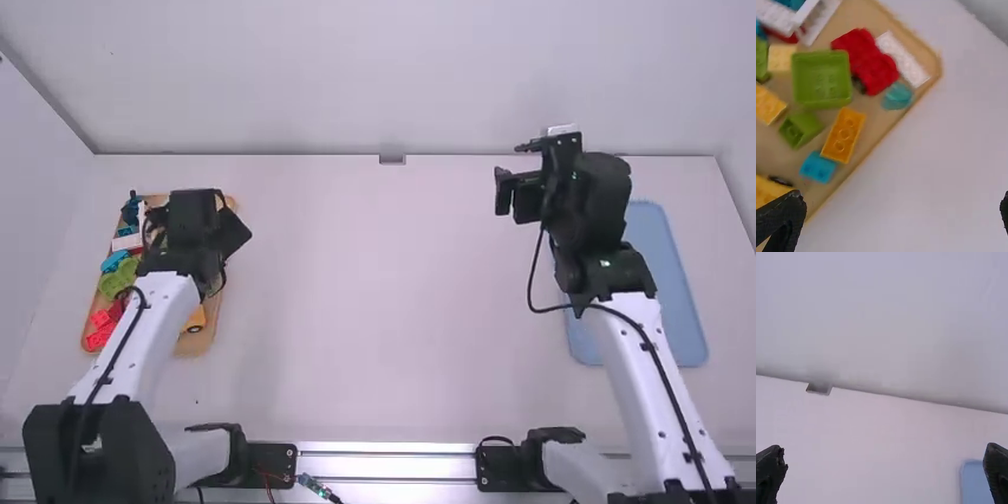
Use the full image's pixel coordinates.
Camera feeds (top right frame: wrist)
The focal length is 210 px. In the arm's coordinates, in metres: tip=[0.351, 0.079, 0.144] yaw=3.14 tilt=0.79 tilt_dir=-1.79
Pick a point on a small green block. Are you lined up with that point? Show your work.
Small green block: at (801, 127)
Going straight down, the gripper lands at: (872, 197)
Gap right in the picture ≈ -0.086 m
Gap up in the picture ≈ 0.076 m
Picture right, in the arm's axes = (cos(yaw), sin(yaw)) = (cos(3.14), sin(3.14)) = (-1.000, 0.002)
Picture up, in the arm's axes = (-sin(yaw), cos(yaw)) = (-0.002, -1.000)
Move = gap right × picture right + gap up × picture up = -0.086 × (-1.000, 0.002) + 0.076 × (-0.002, -1.000) = (0.086, -0.076) m
New position = tip + move = (0.351, 0.079) + (0.086, -0.076) = (0.437, 0.003) m
Distance to move = √(0.086² + (-0.076)²) = 0.115 m
Lined up (within 0.02 m)? 0.115 ≥ 0.02, so no
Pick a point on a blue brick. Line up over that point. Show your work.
Blue brick: at (818, 167)
Going straight down, the gripper lands at: (872, 197)
Gap right in the picture ≈ -0.064 m
Gap up in the picture ≈ 0.033 m
Picture right, in the arm's axes = (cos(yaw), sin(yaw)) = (cos(3.14), sin(3.14)) = (-1.000, 0.002)
Picture up, in the arm's axes = (-sin(yaw), cos(yaw)) = (-0.002, -1.000)
Move = gap right × picture right + gap up × picture up = -0.064 × (-1.000, 0.002) + 0.033 × (-0.002, -1.000) = (0.064, -0.033) m
New position = tip + move = (0.351, 0.079) + (0.064, -0.033) = (0.415, 0.046) m
Distance to move = √(0.064² + (-0.033)²) = 0.072 m
Lined up before the move (within 0.02 m)? 0.072 ≥ 0.02, so no
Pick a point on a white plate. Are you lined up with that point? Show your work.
White plate: at (903, 59)
Going straight down, the gripper lands at: (872, 197)
Gap right in the picture ≈ 0.037 m
Gap up in the picture ≈ 0.193 m
Picture right, in the arm's axes = (cos(yaw), sin(yaw)) = (cos(3.14), sin(3.14)) = (-1.000, 0.002)
Picture up, in the arm's axes = (-sin(yaw), cos(yaw)) = (-0.002, -1.000)
Move = gap right × picture right + gap up × picture up = 0.037 × (-1.000, 0.002) + 0.193 × (-0.002, -1.000) = (-0.037, -0.193) m
New position = tip + move = (0.351, 0.079) + (-0.037, -0.193) = (0.314, -0.114) m
Distance to move = √((-0.037)² + (-0.193)²) = 0.197 m
Lined up (within 0.02 m)? 0.197 ≥ 0.02, so no
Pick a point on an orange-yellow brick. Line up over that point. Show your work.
Orange-yellow brick: at (842, 135)
Going straight down, the gripper lands at: (872, 197)
Gap right in the picture ≈ -0.040 m
Gap up in the picture ≈ 0.071 m
Picture right, in the arm's axes = (cos(yaw), sin(yaw)) = (cos(3.14), sin(3.14)) = (-1.000, 0.002)
Picture up, in the arm's axes = (-sin(yaw), cos(yaw)) = (-0.002, -1.000)
Move = gap right × picture right + gap up × picture up = -0.040 × (-1.000, 0.002) + 0.071 × (-0.002, -1.000) = (0.040, -0.071) m
New position = tip + move = (0.351, 0.079) + (0.040, -0.071) = (0.391, 0.008) m
Distance to move = √(0.040² + (-0.071)²) = 0.081 m
Lined up before the move (within 0.02 m)? 0.081 ≥ 0.02, so no
